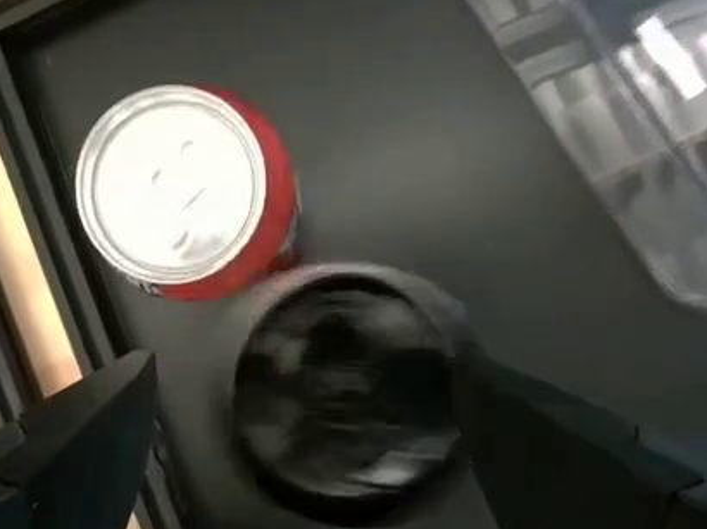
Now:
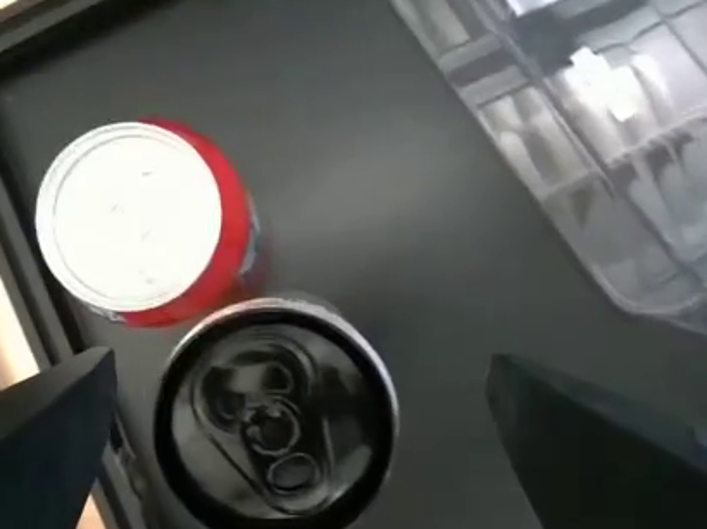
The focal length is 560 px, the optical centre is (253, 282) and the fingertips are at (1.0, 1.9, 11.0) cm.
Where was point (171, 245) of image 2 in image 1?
[212, 217]
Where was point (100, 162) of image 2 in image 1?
[142, 129]
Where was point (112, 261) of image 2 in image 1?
[152, 230]
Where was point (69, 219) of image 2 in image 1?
[109, 187]
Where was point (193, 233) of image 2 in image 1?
[235, 206]
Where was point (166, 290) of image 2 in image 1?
[206, 263]
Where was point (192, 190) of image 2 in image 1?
[236, 159]
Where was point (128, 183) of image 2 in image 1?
[169, 152]
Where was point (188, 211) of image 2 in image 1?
[231, 182]
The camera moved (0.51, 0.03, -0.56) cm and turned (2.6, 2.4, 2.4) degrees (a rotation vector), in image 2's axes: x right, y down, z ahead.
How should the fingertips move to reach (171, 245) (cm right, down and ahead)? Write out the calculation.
Match in image 1: (212, 217)
Lens distortion: small
Without the rotation = (212, 217) rotated by (-2.6, -2.4, -2.4) degrees = (186, 245)
Shift in x = 186 - 171 = 15 px
Pixels from centre = 186 - 253 = -67 px
Depth = (focal length * move right - pixels from centre * move ahead) / shift = (560 * 0.51 - (-67) * (-0.56)) / 15 = (285.6 - 37.52) / 15 = 248.08 / 15 = 16.5 cm
Right of the camera = (x - centre x) * depth / focal length = (171 - 253) * 16.5 / 560 = -2.4 cm
Down from the camera = (y - centre y) * depth / focal length = (245 - 282) * 16.5 / 560 = -1.1 cm
Offset = (right, down, depth) - fingertips = (-2.4, -1.1, 16.5) - (1.0, 1.9, 11.0) = (-3.4, -3.0, 5.5) cm
If I closed now, would that point be between the fingertips? no
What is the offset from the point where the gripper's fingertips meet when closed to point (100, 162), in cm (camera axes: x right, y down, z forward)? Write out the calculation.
Match in image 1: (142, 129)
Lens distortion: small
Without the rotation = (142, 129) rotated by (-2.6, -2.4, -2.4) degrees = (113, 160)
Shift in x = 113 - 100 = 13 px
Pixels from centre = 113 - 253 = -140 px
Depth = (focal length * move right - pixels from centre * move ahead) / shift = (560 * 0.51 - (-140) * (-0.56)) / 13 = (285.6 - 78.4) / 13 = 207.2 / 13 = 15.9 cm
Right of the camera = (x - centre x) * depth / focal length = (100 - 253) * 15.9 / 560 = -4.3 cm
Down from the camera = (y - centre y) * depth / focal length = (162 - 282) * 15.9 / 560 = -3.4 cm
Offset = (right, down, depth) - fingertips = (-4.3, -3.4, 15.9) - (1.0, 1.9, 11.0) = (-5.3, -5.3, 4.9) cm
If I closed now, would that point be between the fingertips? no
